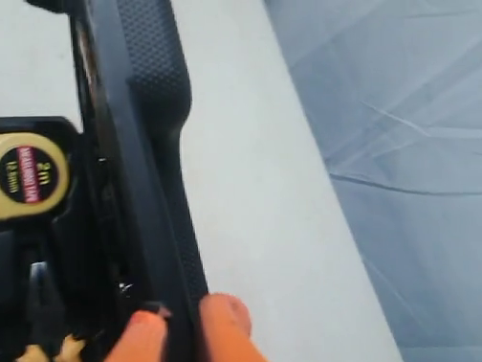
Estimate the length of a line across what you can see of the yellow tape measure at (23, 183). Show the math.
Real span ≈ 5.0 cm
Opposite edges: (18, 133), (27, 214)
Apparent span = √((27 - 18)² + (214 - 133)²) = 81 px
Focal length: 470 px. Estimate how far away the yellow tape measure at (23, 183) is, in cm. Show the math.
Distance = focal length · real span / apparent span = 470 · 5.0 / 81 = 29.0 cm
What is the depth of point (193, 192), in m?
0.398
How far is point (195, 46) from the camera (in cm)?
42.9
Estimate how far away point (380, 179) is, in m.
0.533
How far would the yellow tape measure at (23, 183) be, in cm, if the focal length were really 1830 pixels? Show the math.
Distance = focal length · real span / apparent span = 1830 · 5.0 / 81 = 113.0 cm
